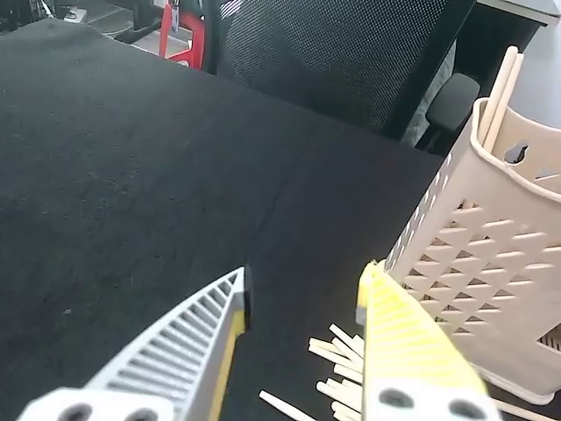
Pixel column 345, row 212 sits 0.372 m from the camera.
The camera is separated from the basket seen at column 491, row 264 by 0.224 m.
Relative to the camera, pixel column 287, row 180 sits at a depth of 0.388 m.
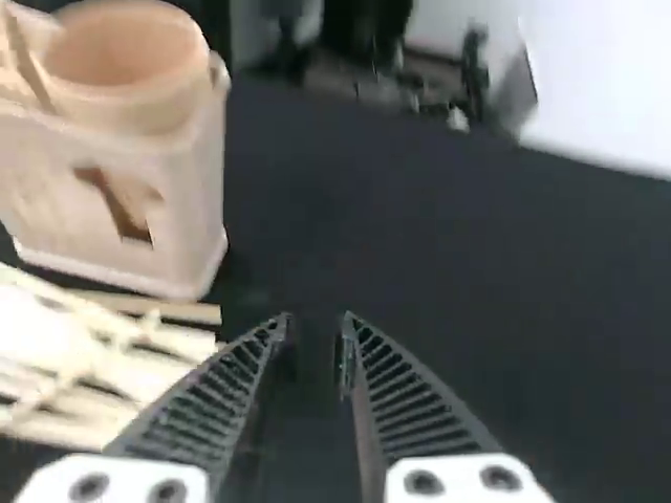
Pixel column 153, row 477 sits 0.075 m from the camera.
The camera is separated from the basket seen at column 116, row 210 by 0.287 m.
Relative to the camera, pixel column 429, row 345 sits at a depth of 0.341 m.
